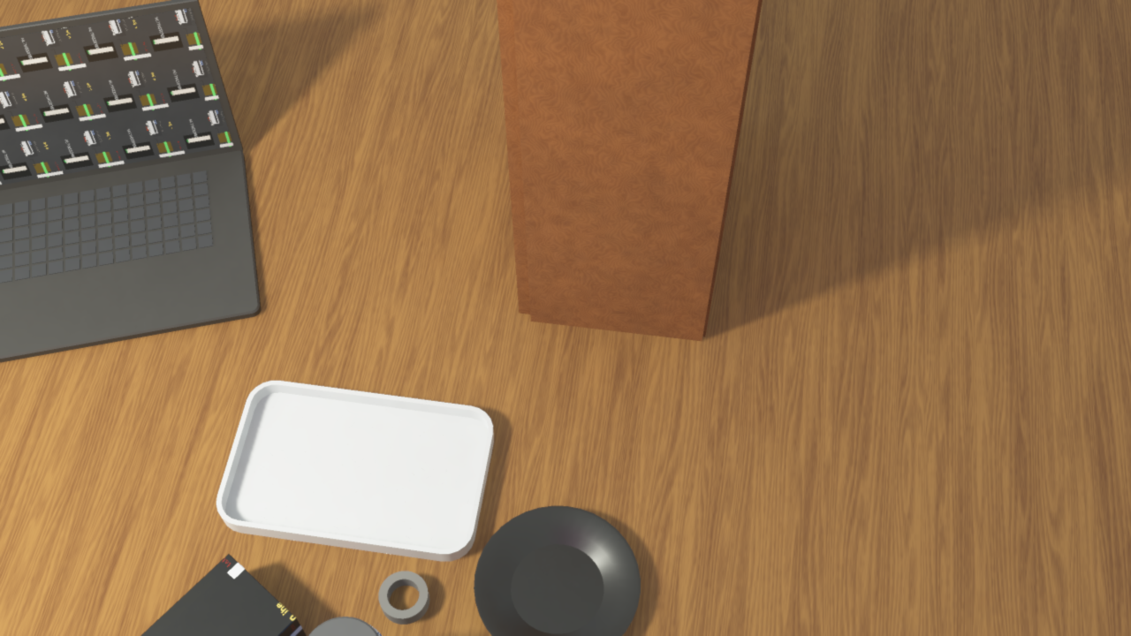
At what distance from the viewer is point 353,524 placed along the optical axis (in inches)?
53.56

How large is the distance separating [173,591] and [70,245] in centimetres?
45.1

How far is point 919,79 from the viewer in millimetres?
1666

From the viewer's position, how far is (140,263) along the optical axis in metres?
1.516

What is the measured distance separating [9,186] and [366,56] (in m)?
0.461

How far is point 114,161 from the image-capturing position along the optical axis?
1.573 metres

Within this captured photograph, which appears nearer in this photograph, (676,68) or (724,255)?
(676,68)

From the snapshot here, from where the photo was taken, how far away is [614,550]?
1332mm

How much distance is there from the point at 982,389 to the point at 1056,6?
59.7cm

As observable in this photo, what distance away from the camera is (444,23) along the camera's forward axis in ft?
5.643

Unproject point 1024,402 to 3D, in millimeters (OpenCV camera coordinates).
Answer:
(499, 92, 1431)

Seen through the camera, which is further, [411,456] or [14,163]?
[14,163]

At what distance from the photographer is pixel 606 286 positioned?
4.600 feet

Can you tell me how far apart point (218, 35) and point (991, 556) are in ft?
3.729

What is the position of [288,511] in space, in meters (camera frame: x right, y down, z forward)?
(-0.288, 0.201, 1.368)

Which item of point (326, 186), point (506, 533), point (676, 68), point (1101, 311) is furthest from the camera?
point (326, 186)

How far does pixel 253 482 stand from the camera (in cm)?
138.5
